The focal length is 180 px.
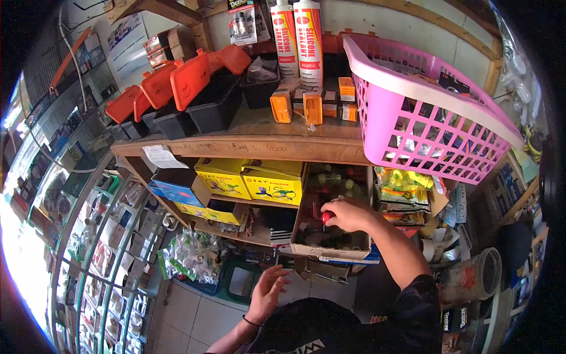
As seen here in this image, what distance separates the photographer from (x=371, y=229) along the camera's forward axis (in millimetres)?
306

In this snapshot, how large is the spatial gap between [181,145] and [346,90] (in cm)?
34.3

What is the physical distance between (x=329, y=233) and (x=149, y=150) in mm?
504

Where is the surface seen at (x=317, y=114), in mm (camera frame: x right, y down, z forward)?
(69, -111, 285)

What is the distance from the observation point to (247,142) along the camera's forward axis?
1.027 ft

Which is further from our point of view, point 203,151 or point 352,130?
point 203,151

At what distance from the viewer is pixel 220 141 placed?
12.69 inches

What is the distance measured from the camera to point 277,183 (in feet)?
1.490

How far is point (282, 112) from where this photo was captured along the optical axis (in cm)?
29.9

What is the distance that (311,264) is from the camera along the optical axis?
1051 mm

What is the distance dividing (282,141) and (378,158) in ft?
0.512

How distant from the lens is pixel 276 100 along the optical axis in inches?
11.02

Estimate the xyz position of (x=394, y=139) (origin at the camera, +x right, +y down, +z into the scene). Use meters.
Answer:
(0.150, -0.051, 0.190)

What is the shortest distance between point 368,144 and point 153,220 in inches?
56.72

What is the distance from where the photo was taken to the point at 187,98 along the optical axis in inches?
11.04

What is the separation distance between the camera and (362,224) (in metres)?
0.317

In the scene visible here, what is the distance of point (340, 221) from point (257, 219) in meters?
0.435

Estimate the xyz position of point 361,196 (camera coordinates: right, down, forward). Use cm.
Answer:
(24.6, 4.7, 48.3)

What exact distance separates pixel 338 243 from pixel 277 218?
318 mm
